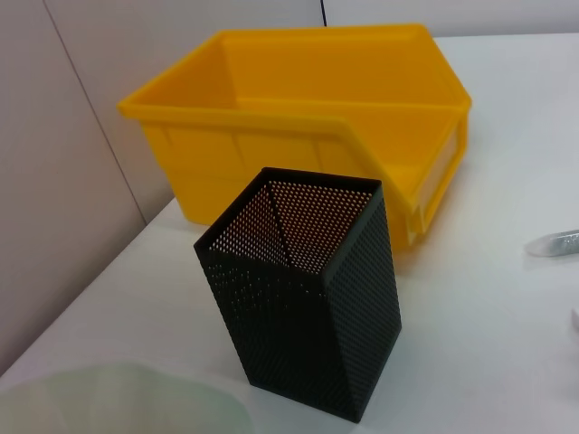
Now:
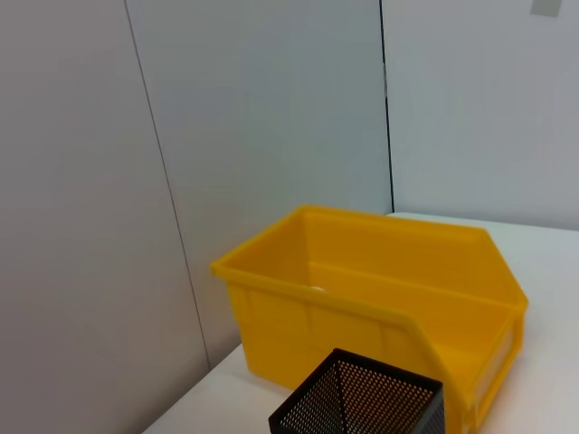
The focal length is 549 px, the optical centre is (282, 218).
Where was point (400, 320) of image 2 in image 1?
[333, 128]
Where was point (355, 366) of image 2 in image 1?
[287, 183]
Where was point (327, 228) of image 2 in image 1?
[250, 53]
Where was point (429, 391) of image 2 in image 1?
[368, 194]
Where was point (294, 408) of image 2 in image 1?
[223, 233]
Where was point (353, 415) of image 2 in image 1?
[293, 237]
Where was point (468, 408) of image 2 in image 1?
[412, 211]
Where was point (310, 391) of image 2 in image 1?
[240, 214]
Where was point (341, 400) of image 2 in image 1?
[278, 224]
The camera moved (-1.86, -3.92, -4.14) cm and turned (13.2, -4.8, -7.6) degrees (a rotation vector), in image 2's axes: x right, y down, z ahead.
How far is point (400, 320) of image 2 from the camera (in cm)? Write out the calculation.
Same point in image 1: (333, 128)
Lens distortion: small
With the camera's turn undone = (333, 128) rotated by (-13.2, 4.8, 7.6) degrees = (382, 265)
Disparity in y = 265 - 320 = -55 px
Pixels from centre = 265 - 218 = 47 px
Depth = (focal length * move down - pixels from centre * move ahead) / disparity = (549 * (-3.92) - 47 * (-4.14)) / (-55) = (-2152.08 - (-194.58)) / (-55) = -1957.5 / (-55) = 35.6 cm
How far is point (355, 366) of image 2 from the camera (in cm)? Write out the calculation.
Same point in image 1: (287, 183)
Lens distortion: small
With the camera's turn undone = (287, 183) rotated by (-13.2, 4.8, 7.6) degrees = (330, 314)
Disparity in y = 314 - 366 = -52 px
Pixels from centre = 314 - 218 = 96 px
Depth = (focal length * move down - pixels from centre * move ahead) / disparity = (549 * (-3.92) - 96 * (-4.14)) / (-52) = (-2152.08 - (-397.44)) / (-52) = -1754.64 / (-52) = 33.7 cm
